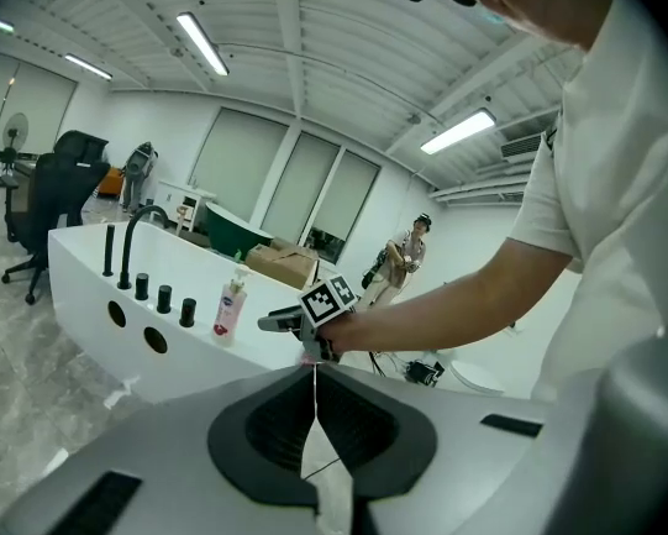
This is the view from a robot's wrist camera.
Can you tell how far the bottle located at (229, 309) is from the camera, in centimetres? Maybe 44.6 cm.
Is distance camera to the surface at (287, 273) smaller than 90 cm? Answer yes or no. no
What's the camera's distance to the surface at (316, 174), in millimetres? 3244 mm or so.
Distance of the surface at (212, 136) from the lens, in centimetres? It's roughly 271.6 cm from the lens.
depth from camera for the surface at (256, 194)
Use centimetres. I'd estimate 313.1 cm.
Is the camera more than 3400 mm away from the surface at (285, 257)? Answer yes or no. no
